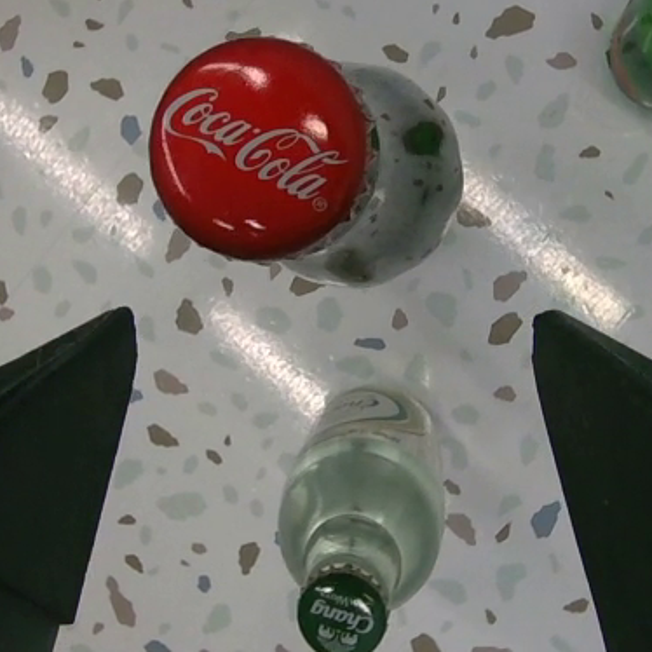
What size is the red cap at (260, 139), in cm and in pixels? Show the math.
Physical span ~ 2.6 cm
Edges: (260, 39), (260, 258)
Span in pixels = 258 - 39 = 219 px
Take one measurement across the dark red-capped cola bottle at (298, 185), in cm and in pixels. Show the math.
Physical span ~ 2.4 cm
Edges: (278, 258), (334, 64)
Span in pixels = sqrt((334 - 278)**2 + (258 - 64)**2) = 202 px
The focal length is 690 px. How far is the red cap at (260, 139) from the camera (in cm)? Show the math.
Depth = focal length * physical span / span in pixels = 690 * 2.6 / 219 = 8.2 cm
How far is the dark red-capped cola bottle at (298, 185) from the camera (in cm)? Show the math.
Depth = focal length * physical span / span in pixels = 690 * 2.4 / 202 = 8.2 cm
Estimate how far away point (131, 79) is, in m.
0.373
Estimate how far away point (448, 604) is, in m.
0.368
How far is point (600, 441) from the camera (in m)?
0.111
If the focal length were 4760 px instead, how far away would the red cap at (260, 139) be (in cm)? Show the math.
Depth = focal length * physical span / span in pixels = 4760 * 2.6 / 219 = 56.5 cm
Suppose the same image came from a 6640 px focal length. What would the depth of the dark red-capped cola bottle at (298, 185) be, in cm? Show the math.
Depth = focal length * physical span / span in pixels = 6640 * 2.4 / 202 = 78.9 cm
